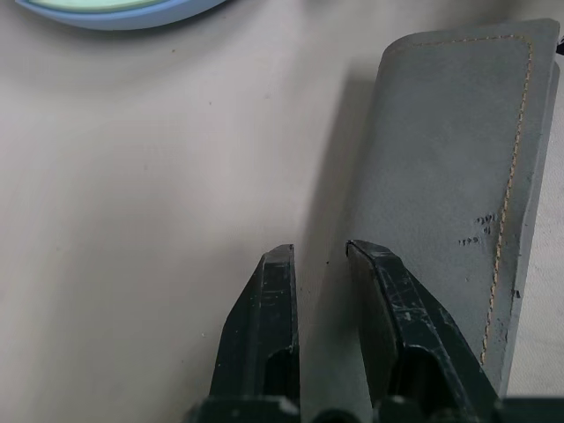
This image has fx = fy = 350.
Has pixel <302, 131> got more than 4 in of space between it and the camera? yes
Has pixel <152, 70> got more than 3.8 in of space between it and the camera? yes
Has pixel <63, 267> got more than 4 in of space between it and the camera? yes
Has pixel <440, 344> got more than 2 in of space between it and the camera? yes
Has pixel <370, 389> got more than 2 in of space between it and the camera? yes
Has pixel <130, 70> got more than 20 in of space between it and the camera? no
